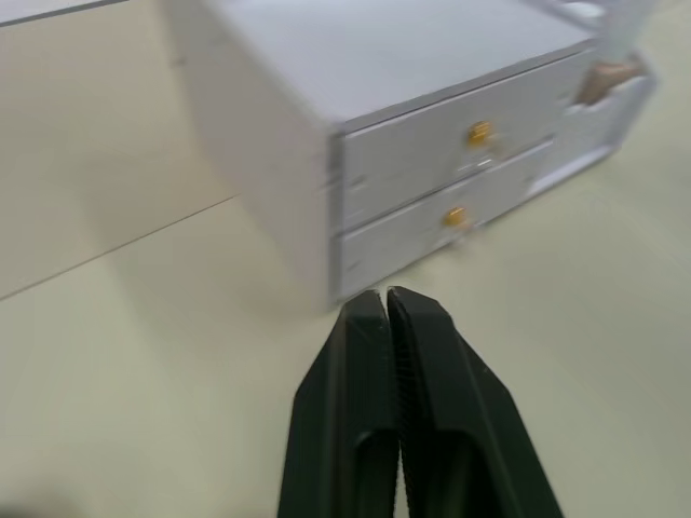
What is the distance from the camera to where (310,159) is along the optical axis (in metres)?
0.165

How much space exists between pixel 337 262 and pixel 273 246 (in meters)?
0.076

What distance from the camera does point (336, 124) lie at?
0.153 metres

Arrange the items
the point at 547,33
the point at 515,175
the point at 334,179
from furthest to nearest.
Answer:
the point at 515,175 → the point at 547,33 → the point at 334,179

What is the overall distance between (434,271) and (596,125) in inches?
6.77

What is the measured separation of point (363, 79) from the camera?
174 mm

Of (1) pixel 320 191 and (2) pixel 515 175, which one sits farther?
(2) pixel 515 175

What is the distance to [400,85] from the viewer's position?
0.561 ft

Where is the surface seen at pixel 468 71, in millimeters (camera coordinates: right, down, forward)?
(54, -78, 180)

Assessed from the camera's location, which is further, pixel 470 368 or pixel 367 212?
pixel 367 212

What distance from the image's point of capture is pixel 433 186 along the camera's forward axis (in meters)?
0.205

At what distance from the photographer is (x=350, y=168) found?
164 mm

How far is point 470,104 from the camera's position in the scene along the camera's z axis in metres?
0.183

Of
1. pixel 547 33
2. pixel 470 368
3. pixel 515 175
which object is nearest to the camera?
pixel 470 368

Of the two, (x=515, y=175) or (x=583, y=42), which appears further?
(x=515, y=175)

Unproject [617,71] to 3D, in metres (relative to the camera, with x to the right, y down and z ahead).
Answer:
(0.190, -0.126, 0.289)

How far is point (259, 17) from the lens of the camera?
0.209 meters

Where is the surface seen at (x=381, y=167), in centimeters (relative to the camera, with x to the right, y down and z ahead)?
(1.6, -3.6, 17.4)

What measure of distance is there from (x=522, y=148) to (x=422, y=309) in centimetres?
19.4

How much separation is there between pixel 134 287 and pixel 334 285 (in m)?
0.124

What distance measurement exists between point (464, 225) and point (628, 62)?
0.574 feet

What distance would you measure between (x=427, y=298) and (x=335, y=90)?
0.369ft

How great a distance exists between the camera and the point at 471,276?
0.255 metres
